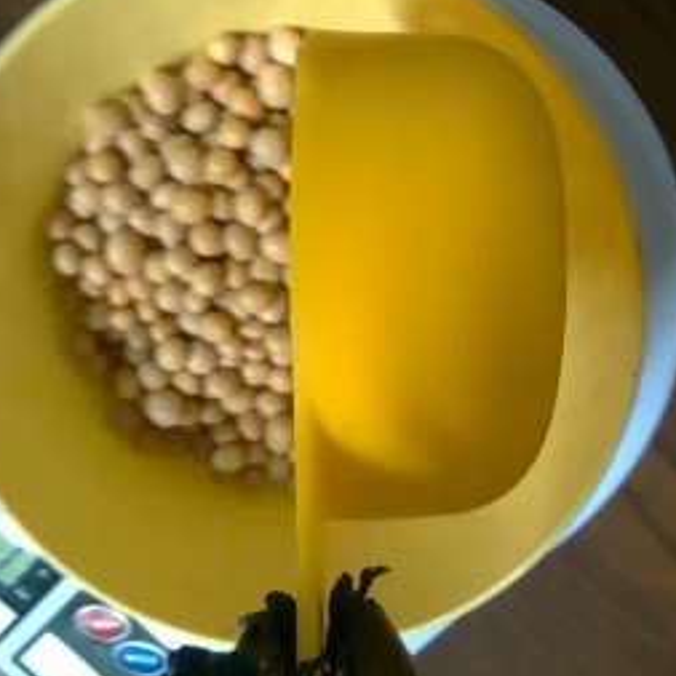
* **the yellow scoop at (426, 161) distance from viewpoint:** 10 centimeters
* **width of the yellow scoop at (426, 161) in scene:** 3 centimeters
* **the yellow scoop at (426, 161) estimated length:** 6 centimeters
* **the pale yellow bowl at (172, 538) camera range:** 17 centimeters
